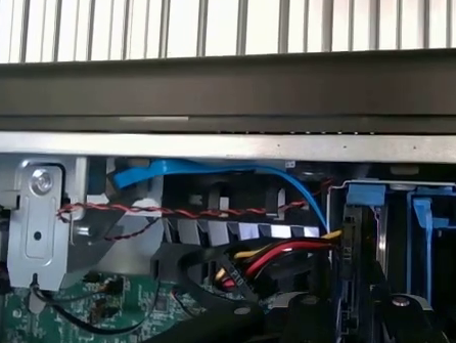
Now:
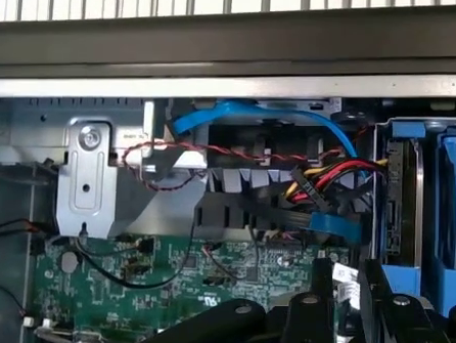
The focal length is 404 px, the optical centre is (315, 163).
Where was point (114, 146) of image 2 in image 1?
[66, 192]
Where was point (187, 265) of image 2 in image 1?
[157, 308]
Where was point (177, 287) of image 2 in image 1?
[147, 331]
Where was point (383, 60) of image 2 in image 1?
[334, 117]
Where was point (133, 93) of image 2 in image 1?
[61, 150]
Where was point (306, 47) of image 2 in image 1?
[246, 101]
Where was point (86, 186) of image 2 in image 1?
[37, 234]
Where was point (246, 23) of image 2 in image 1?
[181, 71]
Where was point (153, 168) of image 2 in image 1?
[86, 230]
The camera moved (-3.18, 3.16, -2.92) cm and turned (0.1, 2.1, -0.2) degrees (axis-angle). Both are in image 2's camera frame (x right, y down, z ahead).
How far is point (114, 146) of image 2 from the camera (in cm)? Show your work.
In image 1: (66, 192)
Lens distortion: small
Without the rotation = (66, 192) rotated by (-0.1, -2.1, 0.2) degrees = (45, 192)
Parallax in x = 45 - 114 = -69 px
Pixels from centre = 45 - 315 = -270 px
Depth = (focal length × move right - pixels from centre × move ahead) / parallax = (404 × (-3.18) - (-270) × (-2.92)) / (-69) = (-1284.72 - 788.4) / (-69) = -2073.12 / (-69) = 30.0 cm
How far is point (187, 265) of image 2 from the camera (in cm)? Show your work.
In image 1: (157, 308)
Lens distortion: small
Without the rotation = (157, 308) rotated by (-0.1, -2.1, 0.2) degrees = (139, 310)
Parallax in x = 139 - 187 = -48 px
Pixels from centre = 139 - 315 = -176 px
Depth = (focal length × move right - pixels from centre × move ahead) / parallax = (404 × (-3.18) - (-176) × (-2.92)) / (-48) = (-1284.72 - 513.92) / (-48) = -1798.64 / (-48) = 37.5 cm
